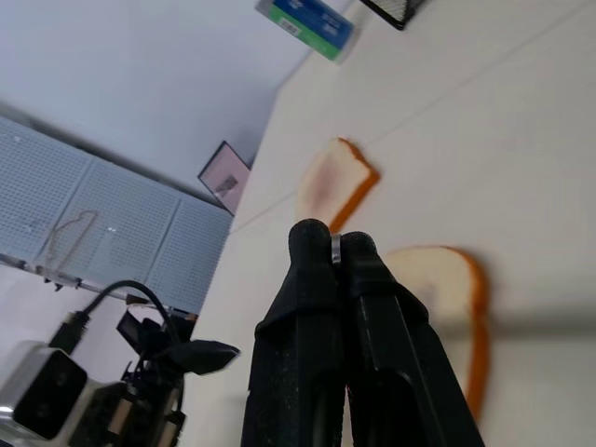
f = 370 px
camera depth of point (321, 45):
537 mm.
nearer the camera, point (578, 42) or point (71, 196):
Point (578, 42).
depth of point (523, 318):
160 mm.
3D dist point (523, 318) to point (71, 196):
1619 mm.
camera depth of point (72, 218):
1431 mm.
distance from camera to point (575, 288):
147 mm.
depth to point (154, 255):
1545 mm.
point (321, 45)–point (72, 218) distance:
1300 mm.
